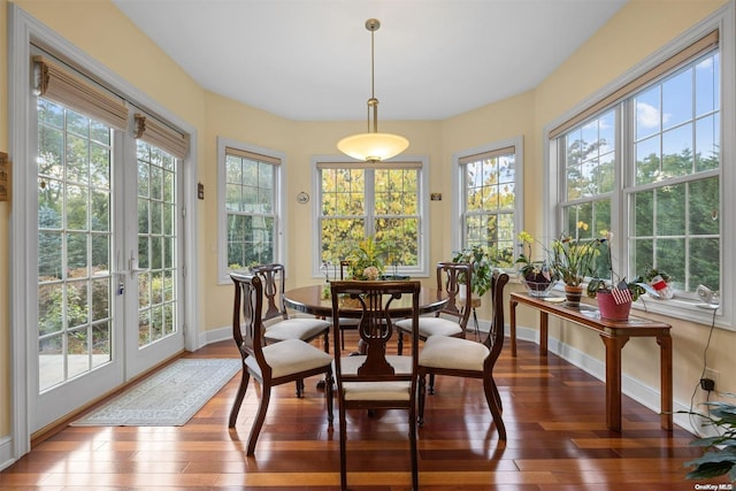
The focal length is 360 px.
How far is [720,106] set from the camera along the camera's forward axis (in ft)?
6.71

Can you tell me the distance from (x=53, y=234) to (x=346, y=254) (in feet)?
10.2

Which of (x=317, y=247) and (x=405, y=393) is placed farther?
(x=317, y=247)

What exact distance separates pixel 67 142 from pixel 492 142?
410cm

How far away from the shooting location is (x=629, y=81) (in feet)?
8.77

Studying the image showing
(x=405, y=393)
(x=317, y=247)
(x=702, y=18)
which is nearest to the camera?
(x=405, y=393)

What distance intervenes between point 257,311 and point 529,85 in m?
3.77

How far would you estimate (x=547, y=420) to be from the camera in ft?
7.61

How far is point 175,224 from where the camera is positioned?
368 centimetres

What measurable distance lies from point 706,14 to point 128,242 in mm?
4177

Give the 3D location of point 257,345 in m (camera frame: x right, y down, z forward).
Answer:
(-0.62, 0.55, 2.01)

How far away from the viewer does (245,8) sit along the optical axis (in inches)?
105

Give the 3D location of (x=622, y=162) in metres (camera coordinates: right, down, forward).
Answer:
(1.99, -0.65, 2.84)

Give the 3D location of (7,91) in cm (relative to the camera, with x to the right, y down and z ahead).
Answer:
(-188, -80, 189)

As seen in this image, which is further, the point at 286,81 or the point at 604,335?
the point at 286,81

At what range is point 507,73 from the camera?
12.1ft

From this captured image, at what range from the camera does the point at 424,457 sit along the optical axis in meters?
1.93

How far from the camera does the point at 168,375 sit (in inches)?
122

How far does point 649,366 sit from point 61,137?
4.24 metres

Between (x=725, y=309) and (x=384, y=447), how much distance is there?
2.02 metres

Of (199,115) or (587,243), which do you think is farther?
(199,115)

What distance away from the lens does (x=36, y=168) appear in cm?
210

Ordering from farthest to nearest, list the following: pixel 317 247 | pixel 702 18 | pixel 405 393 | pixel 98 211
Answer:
1. pixel 317 247
2. pixel 98 211
3. pixel 702 18
4. pixel 405 393
